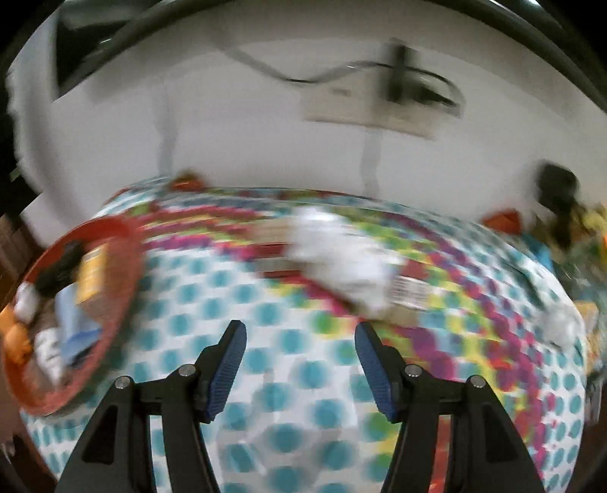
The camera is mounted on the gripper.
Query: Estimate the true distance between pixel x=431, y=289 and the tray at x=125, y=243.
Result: 16.2 inches
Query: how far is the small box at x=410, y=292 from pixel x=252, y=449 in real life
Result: 7.0 inches
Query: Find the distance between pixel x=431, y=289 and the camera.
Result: 8.6 inches
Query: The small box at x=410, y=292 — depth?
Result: 7.2 inches
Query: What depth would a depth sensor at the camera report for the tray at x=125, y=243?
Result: 11.0 inches
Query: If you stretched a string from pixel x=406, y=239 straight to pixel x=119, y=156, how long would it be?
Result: 23.6 inches
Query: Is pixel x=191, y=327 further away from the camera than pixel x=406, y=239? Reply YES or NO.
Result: NO
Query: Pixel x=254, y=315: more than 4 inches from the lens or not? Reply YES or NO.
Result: YES
